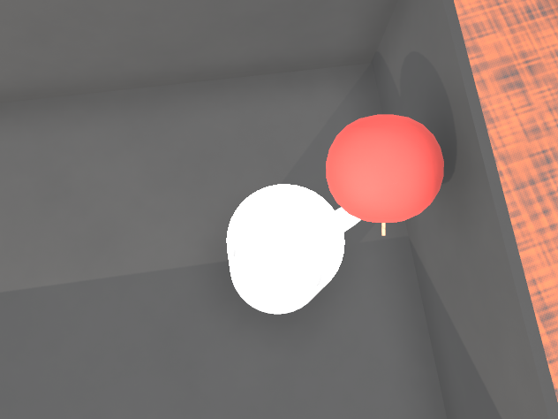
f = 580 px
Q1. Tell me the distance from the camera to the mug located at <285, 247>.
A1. About 48.6 centimetres.

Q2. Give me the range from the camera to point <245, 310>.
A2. About 47.4 centimetres.

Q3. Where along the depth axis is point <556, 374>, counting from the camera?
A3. About 47.9 centimetres.

